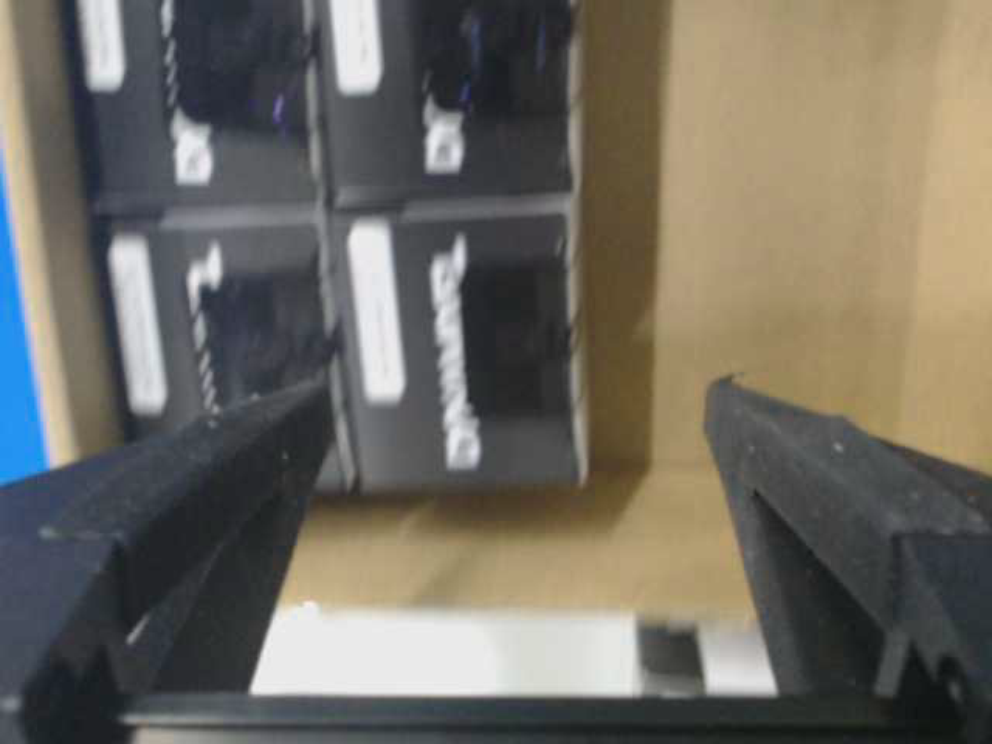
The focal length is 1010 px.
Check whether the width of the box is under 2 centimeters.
No.
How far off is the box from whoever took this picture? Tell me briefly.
Estimated at 20.3 centimeters.
